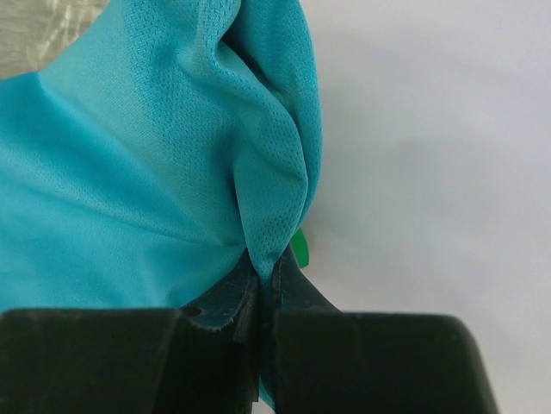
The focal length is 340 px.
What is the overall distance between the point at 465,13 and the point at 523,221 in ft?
0.476

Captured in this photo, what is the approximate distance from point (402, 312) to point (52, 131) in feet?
0.911

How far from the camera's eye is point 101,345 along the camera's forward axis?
3.2cm

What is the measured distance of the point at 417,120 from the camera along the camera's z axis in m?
0.261

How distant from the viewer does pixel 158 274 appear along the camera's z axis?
0.157m

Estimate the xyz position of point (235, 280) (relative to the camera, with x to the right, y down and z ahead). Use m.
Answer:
(-0.013, 0.021, 0.096)

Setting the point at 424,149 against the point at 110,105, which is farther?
the point at 424,149

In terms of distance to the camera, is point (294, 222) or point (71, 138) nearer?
point (294, 222)

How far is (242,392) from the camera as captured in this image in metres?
0.070

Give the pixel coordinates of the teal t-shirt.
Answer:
(164,181)

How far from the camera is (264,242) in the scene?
11.1 centimetres

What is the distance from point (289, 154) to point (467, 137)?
18.5 cm

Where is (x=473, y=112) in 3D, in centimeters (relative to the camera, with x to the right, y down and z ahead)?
(13.1, -6.4, 23.1)

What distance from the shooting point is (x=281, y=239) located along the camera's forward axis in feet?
0.364

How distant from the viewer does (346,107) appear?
31.1cm

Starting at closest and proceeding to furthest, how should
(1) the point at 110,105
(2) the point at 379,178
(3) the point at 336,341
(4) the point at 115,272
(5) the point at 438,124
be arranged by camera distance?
(3) the point at 336,341 < (1) the point at 110,105 < (4) the point at 115,272 < (5) the point at 438,124 < (2) the point at 379,178

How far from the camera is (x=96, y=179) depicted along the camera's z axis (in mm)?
153

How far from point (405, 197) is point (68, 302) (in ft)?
0.791
